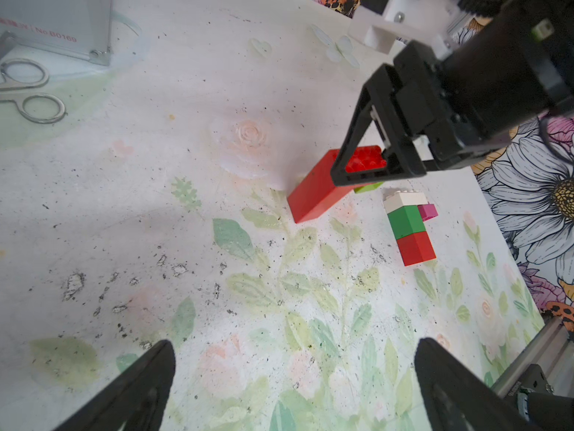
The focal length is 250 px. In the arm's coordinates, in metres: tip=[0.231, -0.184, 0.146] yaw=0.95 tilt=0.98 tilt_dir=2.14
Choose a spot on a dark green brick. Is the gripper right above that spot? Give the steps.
Dark green brick: at (406, 218)
Where the gripper would land: (217, 342)
Error right in the image ≈ 0.245 m
Error up in the image ≈ 0.146 m
Image right, in the arm's axes = (cos(yaw), sin(yaw)) = (cos(0.95), sin(0.95)) = (0.582, 0.813)
Image up, in the arm's axes = (-sin(yaw), cos(yaw)) = (-0.813, 0.582)
Move = error right * image right + error up * image up = 0.245 * (0.582, 0.813) + 0.146 * (-0.813, 0.582) = (0.024, 0.284) m
Goal = tip + move = (0.231, -0.184) + (0.024, 0.284) = (0.255, 0.100) m
Length of the move = sqrt(0.024^2 + 0.284^2) = 0.285 m
Lined up (within 0.02 m)? 0.285 >= 0.02, so no
